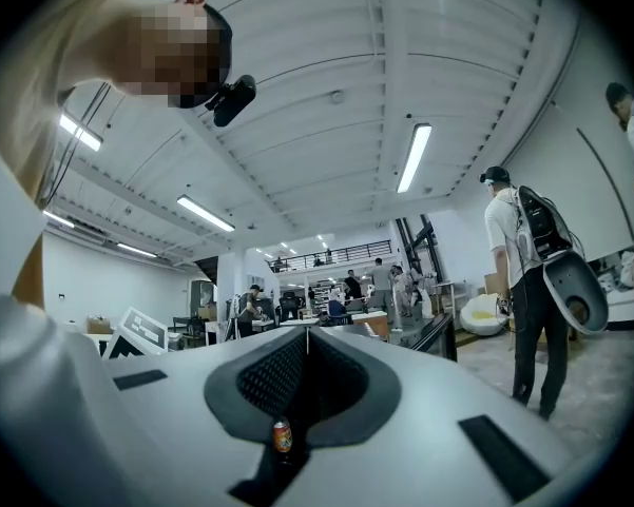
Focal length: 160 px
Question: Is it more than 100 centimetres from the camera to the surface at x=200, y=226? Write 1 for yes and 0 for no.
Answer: 1

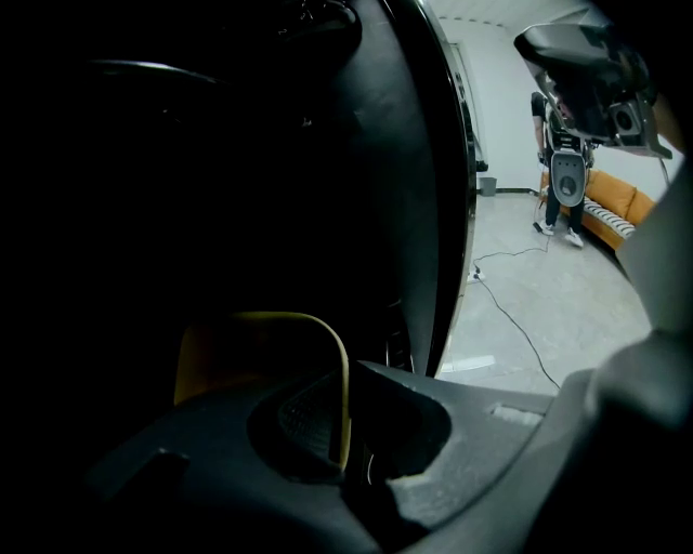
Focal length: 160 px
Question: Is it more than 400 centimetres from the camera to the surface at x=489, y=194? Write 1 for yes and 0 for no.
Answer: 0

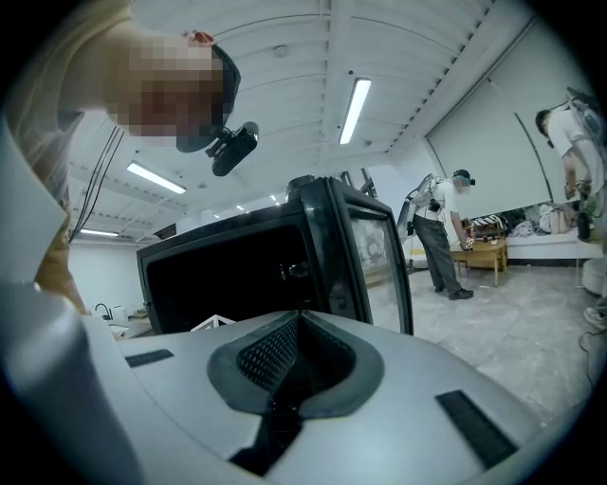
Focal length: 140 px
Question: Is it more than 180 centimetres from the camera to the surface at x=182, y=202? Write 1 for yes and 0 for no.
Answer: 1

